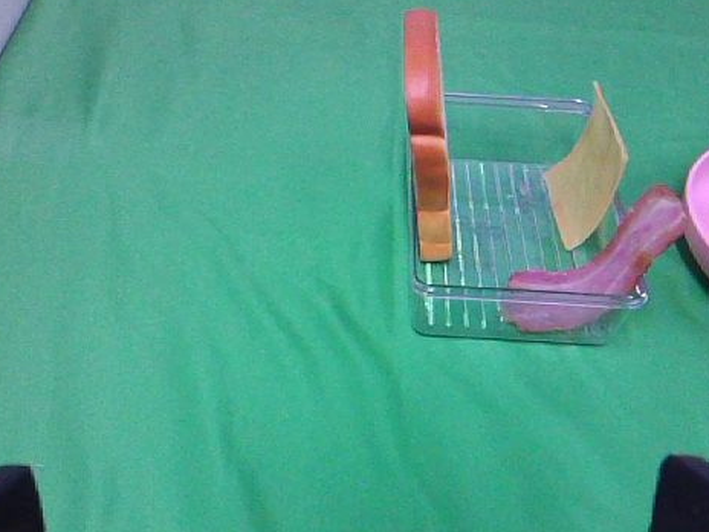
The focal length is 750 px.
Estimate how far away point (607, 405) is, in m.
0.437
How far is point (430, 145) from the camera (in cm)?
43.0
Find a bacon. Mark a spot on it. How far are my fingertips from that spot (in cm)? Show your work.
Where the fingertips would meet: at (346, 513), depth ≈ 12.1 cm
Bacon: at (653, 225), depth ≈ 43.0 cm
Ahead = object depth - fingertip depth = 43.0 - 12.1 = 30.9 cm
Right of the fingertips ≈ 17.4 cm
Down from the fingertips ≈ -8.2 cm
Distance = sqrt(ahead^2 + right^2 + down^2) = sqrt(30.9^2 + 17.4^2 + (-8.2)^2) = 36.4 cm
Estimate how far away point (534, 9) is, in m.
0.729
